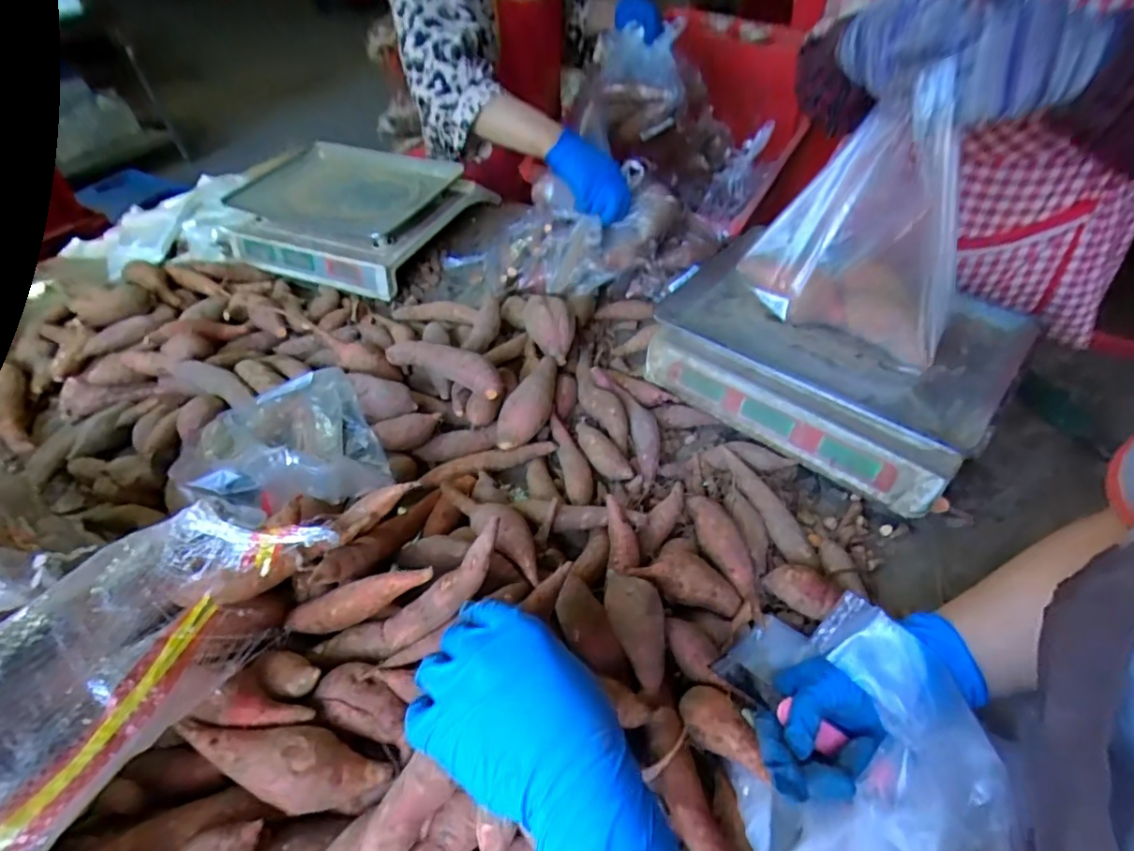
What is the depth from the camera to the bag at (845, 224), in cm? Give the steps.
Opposite edges: (923, 70), (923, 371)
Actual size across the view ≈ 28.9 cm
Size in the image = 371 − 70 = 301 px
Focal length ≈ 550 px
Distance = focal length × actual size / size in the image = 550 × 28.9 / 301 = 52.8 cm
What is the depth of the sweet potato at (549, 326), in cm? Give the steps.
Opposite edges: (558, 297), (559, 365)
Actual size across the view ≈ 8.6 cm
Size in the image = √((559 − 558)² + (365 − 297)²) = 68 px
Distance = focal length × actual size / size in the image = 550 × 8.6 / 68 = 69.6 cm
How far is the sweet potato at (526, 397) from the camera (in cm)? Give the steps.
Opposite edges: (556, 369), (496, 445)
Actual size across the view ≈ 11.0 cm
Size in the image = √((556 − 496)² + (445 − 369)²) = 97 px
Distance = focal length × actual size / size in the image = 550 × 11.0 / 97 = 62.4 cm
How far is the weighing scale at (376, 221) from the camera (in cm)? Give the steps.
Opposite edges: (223, 202), (498, 198)
Actual size across the view ≈ 46.2 cm
Size in the image = √((498 − 223)² + (202 − 198)²) = 275 px
Distance = focal length × actual size / size in the image = 550 × 46.2 / 275 = 92.4 cm
